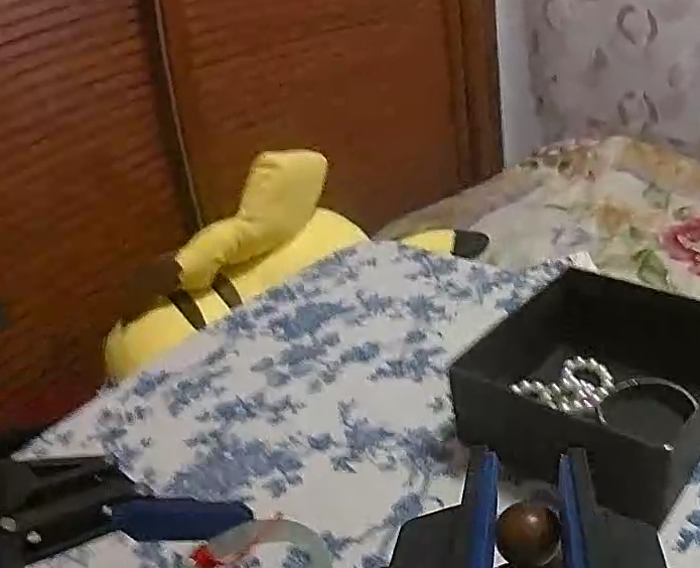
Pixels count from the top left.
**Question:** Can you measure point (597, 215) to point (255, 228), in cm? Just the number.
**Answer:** 74.3

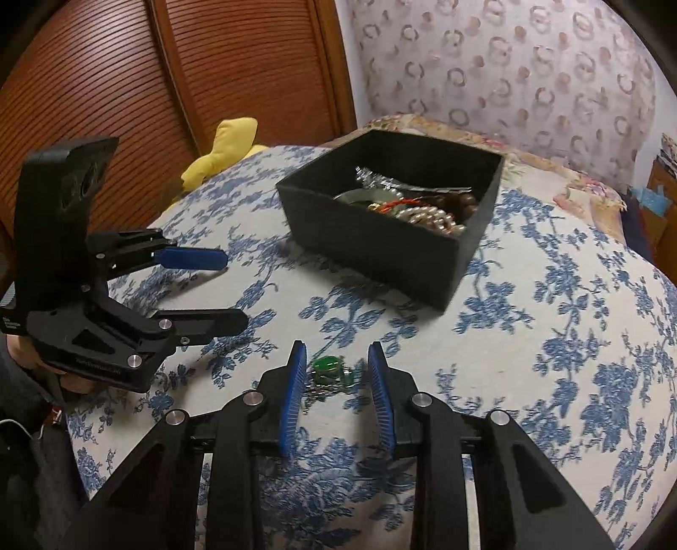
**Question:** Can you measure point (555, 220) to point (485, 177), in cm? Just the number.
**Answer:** 9.5

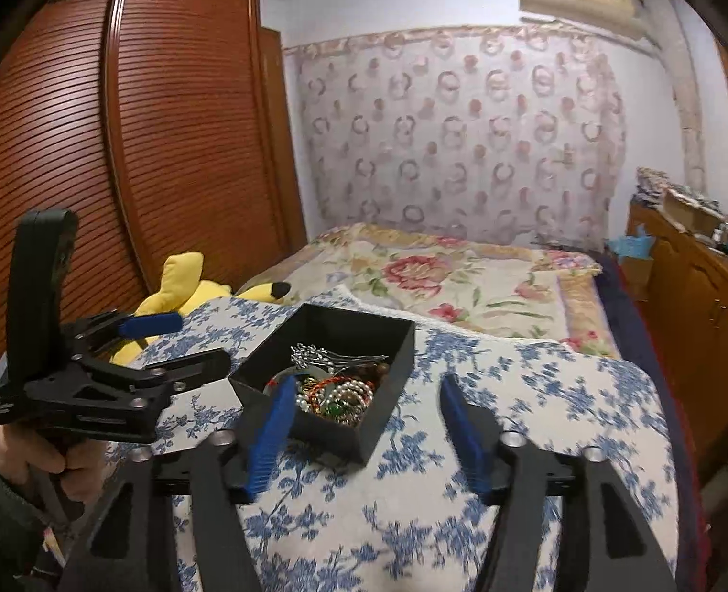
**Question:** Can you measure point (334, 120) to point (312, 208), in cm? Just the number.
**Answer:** 75.0

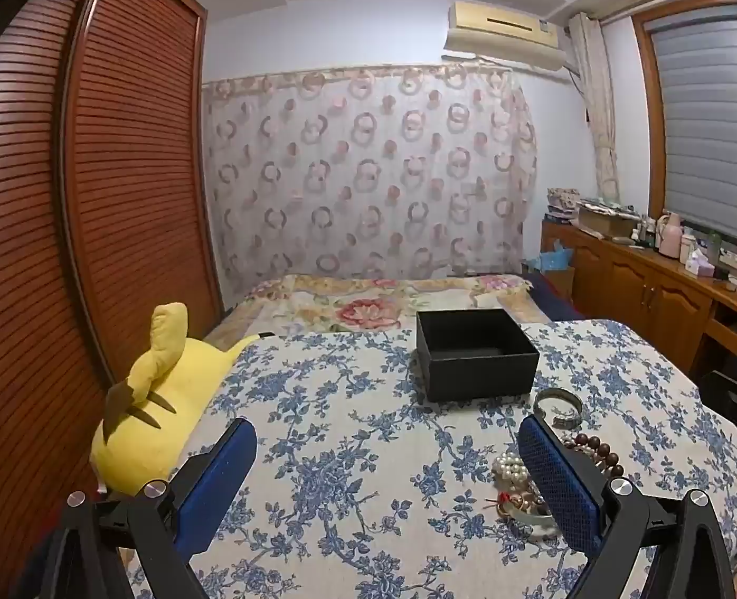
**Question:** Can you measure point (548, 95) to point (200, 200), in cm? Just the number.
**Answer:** 238.6

